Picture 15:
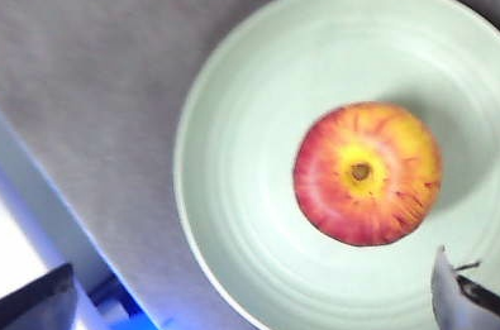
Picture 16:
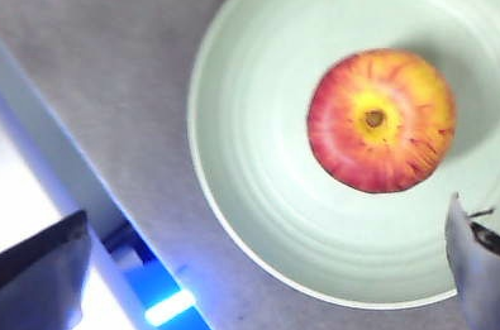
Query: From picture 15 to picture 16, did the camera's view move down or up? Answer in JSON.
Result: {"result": "down"}
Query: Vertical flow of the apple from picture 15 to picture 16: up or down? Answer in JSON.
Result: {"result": "up"}
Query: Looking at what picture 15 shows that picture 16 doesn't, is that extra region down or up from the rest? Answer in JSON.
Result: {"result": "up"}
